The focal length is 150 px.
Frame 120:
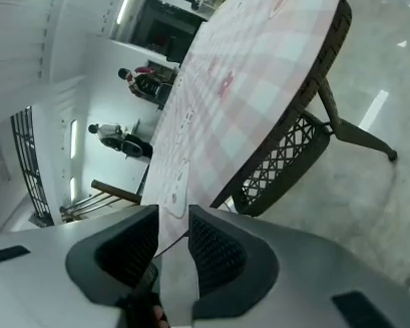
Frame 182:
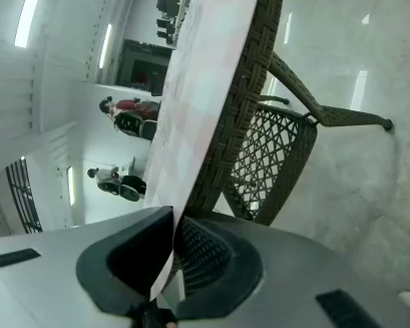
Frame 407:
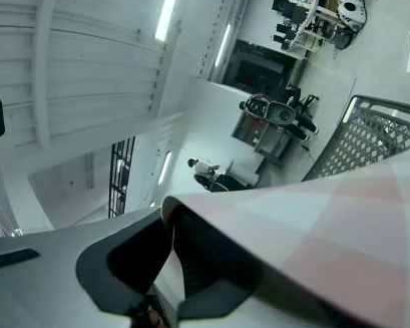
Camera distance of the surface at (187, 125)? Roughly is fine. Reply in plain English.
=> Depth: 3.4 meters.
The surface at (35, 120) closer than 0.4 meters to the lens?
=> no
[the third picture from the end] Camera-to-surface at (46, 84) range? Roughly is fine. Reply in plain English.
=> About 1.3 meters from the camera.
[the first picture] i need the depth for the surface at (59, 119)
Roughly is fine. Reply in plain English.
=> It's 2.1 meters away.
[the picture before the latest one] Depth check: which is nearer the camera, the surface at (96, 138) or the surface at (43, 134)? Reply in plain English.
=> It's the surface at (43, 134).
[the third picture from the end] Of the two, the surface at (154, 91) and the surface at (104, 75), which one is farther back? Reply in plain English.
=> Looks like the surface at (104, 75).
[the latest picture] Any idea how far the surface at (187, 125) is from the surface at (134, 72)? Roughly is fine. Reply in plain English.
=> Around 1.8 meters.
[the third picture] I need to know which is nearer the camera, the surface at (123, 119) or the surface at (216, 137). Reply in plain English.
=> The surface at (123, 119), I think.
